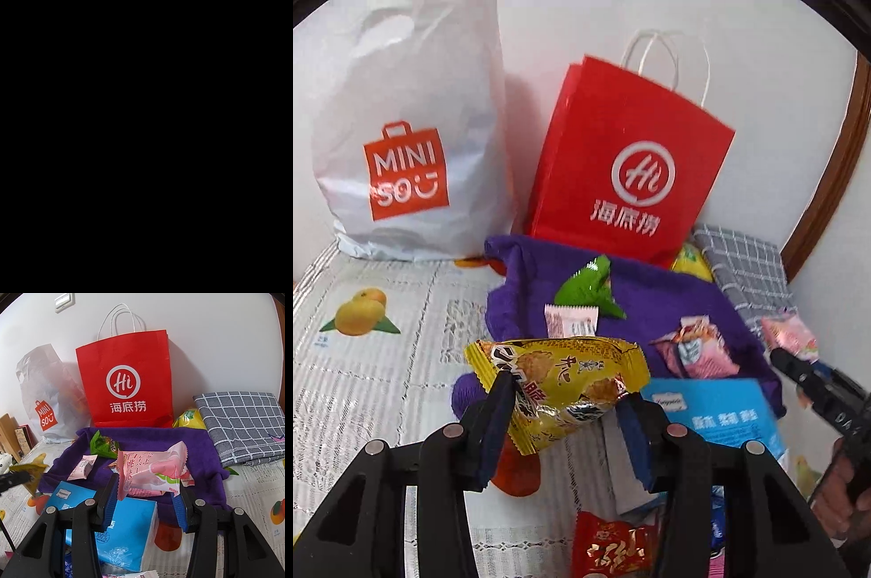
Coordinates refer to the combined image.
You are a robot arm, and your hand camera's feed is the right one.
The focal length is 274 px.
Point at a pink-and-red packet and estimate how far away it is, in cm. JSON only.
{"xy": [694, 350], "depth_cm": 23.4}
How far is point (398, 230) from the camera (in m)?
0.247
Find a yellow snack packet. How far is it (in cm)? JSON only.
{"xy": [564, 378], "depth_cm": 10.6}
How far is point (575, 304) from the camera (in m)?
0.286
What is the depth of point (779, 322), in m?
0.184
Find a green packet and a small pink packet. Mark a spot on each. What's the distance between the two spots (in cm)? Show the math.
Green packet: at (588, 287), depth: about 27.7 cm
Small pink packet: at (571, 320), depth: about 26.3 cm
Difference in the image plane: about 3.9 cm
Depth difference = 27.7 - 26.3 = 1.4 cm
Total distance = sqrt(difference in the image plane^2 + depth difference^2) = sqrt(3.9^2 + 1.4^2) = 4.1 cm
